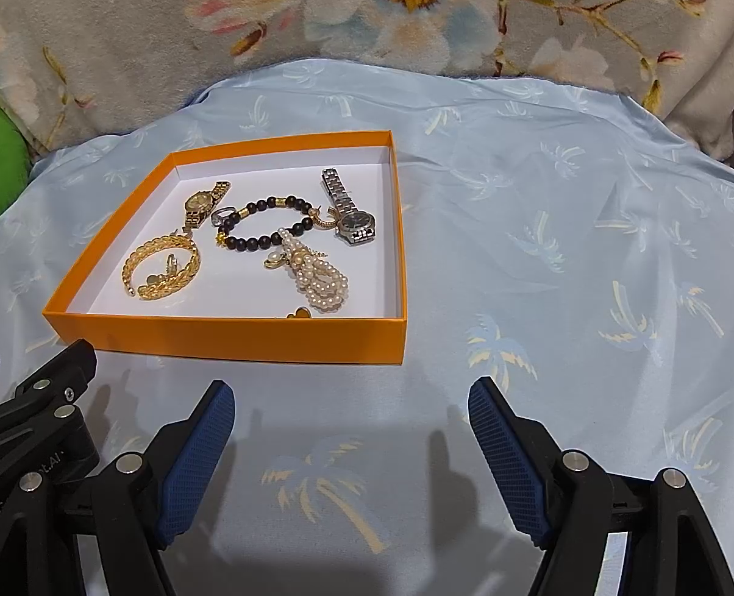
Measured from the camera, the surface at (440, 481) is 5.1 in away.
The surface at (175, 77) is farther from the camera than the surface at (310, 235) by 5.1 in.
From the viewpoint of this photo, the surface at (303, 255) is 8.3 in away.
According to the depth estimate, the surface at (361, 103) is 12.9 in from the camera.
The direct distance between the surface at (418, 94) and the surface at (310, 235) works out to 8.3 in.
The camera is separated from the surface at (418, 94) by 13.4 in.
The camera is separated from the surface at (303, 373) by 6.6 in.
